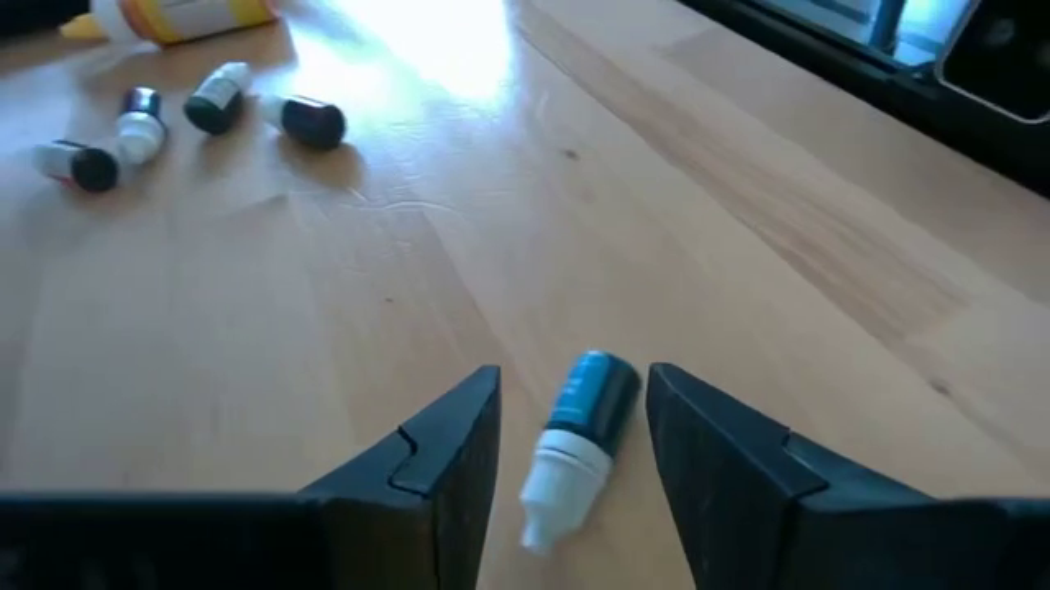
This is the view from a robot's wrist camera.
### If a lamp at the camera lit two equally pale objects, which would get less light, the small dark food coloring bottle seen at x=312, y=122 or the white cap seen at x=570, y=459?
the small dark food coloring bottle

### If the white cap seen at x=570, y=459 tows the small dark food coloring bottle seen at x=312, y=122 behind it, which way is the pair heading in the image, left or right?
right

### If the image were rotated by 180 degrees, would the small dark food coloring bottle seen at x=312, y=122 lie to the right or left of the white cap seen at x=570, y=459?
right

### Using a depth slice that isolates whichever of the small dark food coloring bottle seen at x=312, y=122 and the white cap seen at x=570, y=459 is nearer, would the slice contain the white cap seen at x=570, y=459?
yes

